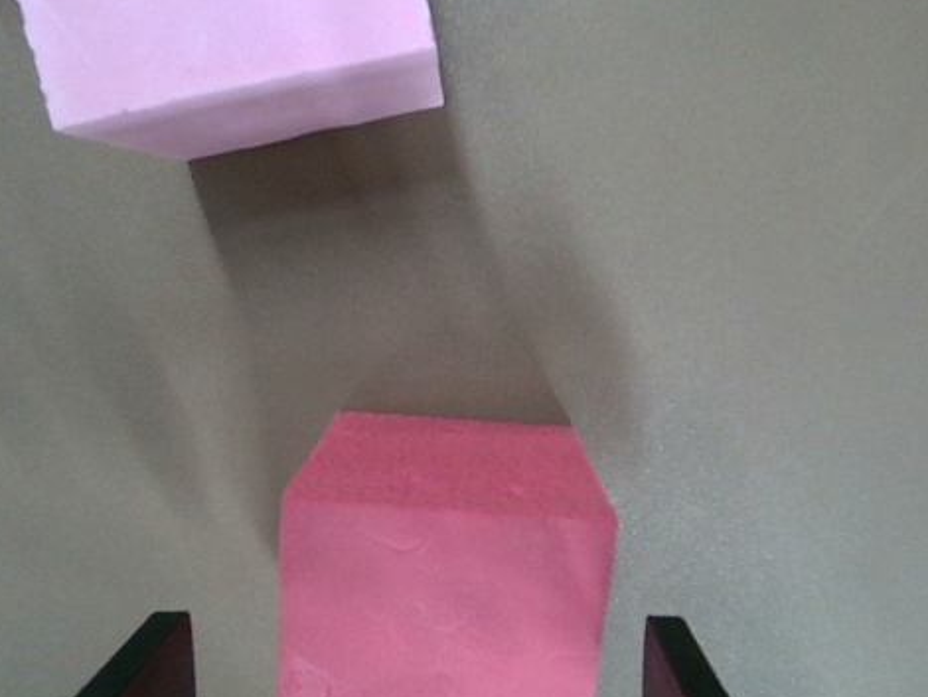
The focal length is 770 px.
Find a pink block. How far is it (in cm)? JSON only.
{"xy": [449, 543], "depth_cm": 13.5}
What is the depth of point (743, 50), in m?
0.174
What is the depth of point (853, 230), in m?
0.182
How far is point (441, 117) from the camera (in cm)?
17.8
